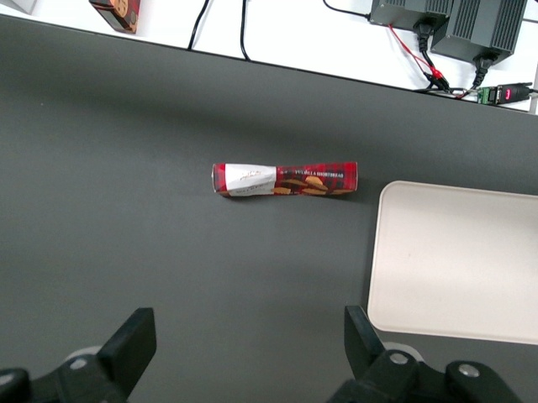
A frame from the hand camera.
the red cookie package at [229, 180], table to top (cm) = 11.2
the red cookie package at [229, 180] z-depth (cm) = 46.6
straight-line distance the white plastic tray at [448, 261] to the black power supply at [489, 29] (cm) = 39.1
